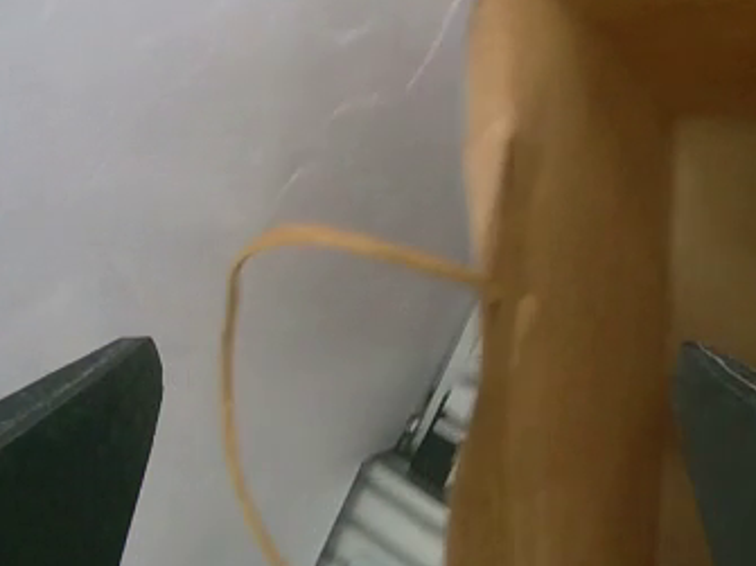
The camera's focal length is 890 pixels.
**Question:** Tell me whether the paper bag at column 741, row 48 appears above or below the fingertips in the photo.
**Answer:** above

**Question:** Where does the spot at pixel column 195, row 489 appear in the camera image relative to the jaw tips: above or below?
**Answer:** below

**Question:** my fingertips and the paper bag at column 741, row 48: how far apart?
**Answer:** 220 mm

